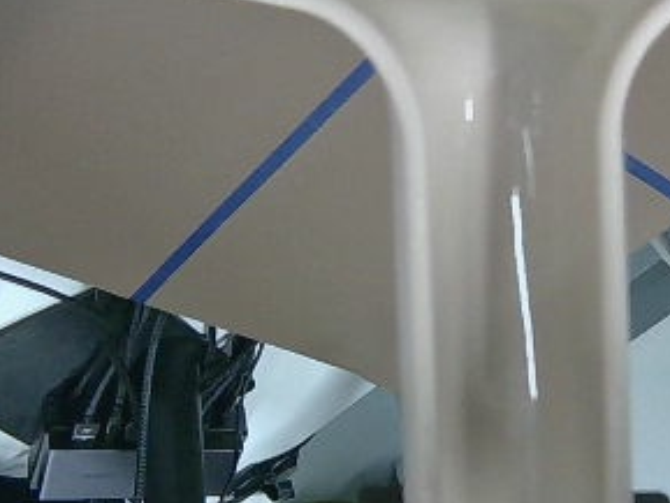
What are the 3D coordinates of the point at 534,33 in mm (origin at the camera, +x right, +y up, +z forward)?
(28, 30, 150)

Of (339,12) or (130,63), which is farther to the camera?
(130,63)

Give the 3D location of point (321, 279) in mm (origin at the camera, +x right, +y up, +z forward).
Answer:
(-8, -17, 648)

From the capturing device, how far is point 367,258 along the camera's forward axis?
64.1cm

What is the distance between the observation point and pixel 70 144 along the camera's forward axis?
540 millimetres

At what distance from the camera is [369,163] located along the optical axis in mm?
579

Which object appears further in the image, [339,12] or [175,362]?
[175,362]

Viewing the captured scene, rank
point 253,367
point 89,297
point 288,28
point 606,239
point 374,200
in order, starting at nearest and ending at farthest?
point 606,239 < point 288,28 < point 374,200 < point 89,297 < point 253,367

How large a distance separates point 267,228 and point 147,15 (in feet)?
0.51

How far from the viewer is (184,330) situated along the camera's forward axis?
755 mm

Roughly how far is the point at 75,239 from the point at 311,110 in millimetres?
150

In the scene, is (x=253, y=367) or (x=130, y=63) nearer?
(x=130, y=63)

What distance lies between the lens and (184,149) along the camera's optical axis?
0.55 meters

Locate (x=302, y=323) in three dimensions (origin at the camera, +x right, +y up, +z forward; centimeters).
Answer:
(-2.0, -4.5, 67.9)

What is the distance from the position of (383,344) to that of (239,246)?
0.14 m

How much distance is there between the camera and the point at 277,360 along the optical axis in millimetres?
843

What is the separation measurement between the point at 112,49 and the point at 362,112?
4.92 inches

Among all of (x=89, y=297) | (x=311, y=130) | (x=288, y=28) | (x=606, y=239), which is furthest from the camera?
(x=89, y=297)

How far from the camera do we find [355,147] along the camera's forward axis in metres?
0.57

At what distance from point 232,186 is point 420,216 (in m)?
0.44

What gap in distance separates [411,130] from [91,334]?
64.6 centimetres

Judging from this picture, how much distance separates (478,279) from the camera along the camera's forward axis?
5.81 inches

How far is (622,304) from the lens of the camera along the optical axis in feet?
0.46
